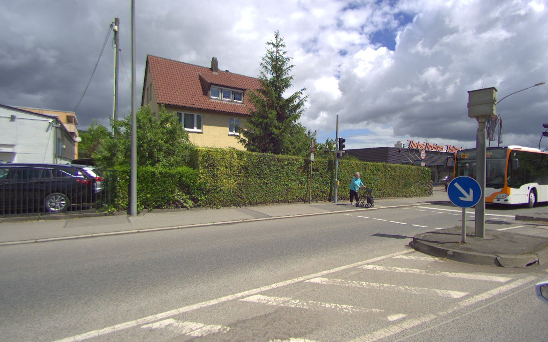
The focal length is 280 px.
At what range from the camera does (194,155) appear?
1028 centimetres

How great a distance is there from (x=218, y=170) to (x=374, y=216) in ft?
19.2

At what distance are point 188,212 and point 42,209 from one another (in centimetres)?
439

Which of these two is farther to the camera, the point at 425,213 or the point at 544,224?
the point at 425,213

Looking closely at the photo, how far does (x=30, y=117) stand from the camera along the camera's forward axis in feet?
76.7

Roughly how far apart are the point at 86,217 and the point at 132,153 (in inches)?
86.4

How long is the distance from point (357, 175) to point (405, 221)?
440cm

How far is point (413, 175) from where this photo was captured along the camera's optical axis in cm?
1848

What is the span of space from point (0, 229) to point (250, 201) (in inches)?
292

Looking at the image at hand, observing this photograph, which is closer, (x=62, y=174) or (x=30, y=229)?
(x=30, y=229)

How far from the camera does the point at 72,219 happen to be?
7.82 m

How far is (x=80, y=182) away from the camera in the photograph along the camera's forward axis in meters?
9.15

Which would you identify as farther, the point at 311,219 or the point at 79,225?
the point at 311,219

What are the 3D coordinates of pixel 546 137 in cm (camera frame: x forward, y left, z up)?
(859, -827, 105)

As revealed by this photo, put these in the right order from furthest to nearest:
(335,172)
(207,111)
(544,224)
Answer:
1. (207,111)
2. (335,172)
3. (544,224)

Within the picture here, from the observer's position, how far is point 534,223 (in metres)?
8.43

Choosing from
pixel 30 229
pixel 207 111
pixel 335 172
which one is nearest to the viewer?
pixel 30 229

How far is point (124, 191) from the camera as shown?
29.4 feet

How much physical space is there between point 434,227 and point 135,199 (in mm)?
8700

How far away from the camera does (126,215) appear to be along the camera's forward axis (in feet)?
28.2

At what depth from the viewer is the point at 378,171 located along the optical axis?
1649cm

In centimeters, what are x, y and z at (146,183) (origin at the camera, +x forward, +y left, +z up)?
(929, 427, -33)

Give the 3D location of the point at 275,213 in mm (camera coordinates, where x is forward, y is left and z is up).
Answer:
(9916, 5, -1382)
